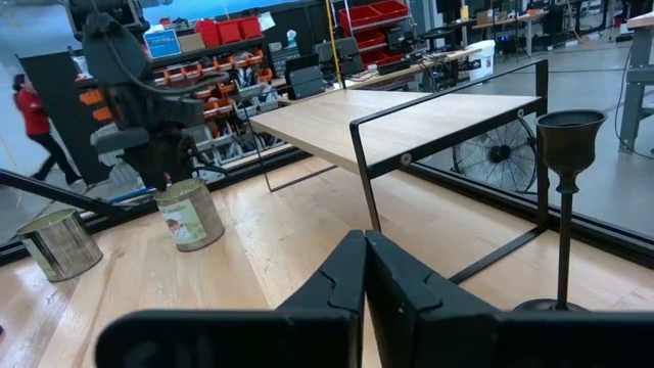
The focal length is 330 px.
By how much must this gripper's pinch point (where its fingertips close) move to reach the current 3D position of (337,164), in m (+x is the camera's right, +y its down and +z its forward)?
(-0.004, -0.037, 0.180)

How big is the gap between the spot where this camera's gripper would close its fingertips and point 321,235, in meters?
0.355

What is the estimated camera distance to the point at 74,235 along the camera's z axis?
1.688 ft

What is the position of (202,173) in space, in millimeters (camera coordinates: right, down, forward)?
(-304, -30, 785)

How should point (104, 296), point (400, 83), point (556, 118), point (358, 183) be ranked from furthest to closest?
1. point (400, 83)
2. point (358, 183)
3. point (104, 296)
4. point (556, 118)

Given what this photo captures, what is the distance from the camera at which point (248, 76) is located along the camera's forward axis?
7.578ft

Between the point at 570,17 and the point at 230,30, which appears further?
the point at 570,17

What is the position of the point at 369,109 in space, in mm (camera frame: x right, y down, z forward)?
(52, -99, 429)

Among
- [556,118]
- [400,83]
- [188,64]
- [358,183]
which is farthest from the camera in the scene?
[400,83]

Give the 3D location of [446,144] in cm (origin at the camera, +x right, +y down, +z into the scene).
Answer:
(9.7, -3.4, 27.3)

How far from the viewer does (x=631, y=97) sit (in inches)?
82.86

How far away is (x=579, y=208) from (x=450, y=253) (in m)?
1.882

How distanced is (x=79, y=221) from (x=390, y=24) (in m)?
5.668

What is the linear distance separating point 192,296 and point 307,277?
0.143 metres

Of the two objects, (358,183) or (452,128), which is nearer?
(452,128)

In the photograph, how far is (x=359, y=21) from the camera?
5.235 meters

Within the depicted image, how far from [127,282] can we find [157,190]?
136mm

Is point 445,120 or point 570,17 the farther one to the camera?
point 570,17

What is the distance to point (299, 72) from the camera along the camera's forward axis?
2393mm

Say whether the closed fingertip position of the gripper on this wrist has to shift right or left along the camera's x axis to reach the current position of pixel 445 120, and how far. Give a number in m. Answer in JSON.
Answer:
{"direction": "right", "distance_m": 0.099}

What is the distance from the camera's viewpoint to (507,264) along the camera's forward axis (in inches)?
12.97

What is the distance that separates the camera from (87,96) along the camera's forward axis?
8.150 ft

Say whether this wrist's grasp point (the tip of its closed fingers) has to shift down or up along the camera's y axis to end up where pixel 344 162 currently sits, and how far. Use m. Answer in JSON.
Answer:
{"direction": "up", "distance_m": 0.038}

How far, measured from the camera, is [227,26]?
7.330ft

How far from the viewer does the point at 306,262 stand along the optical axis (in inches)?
16.11

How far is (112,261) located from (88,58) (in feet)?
1.028

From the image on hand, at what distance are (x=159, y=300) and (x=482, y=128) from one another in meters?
0.410
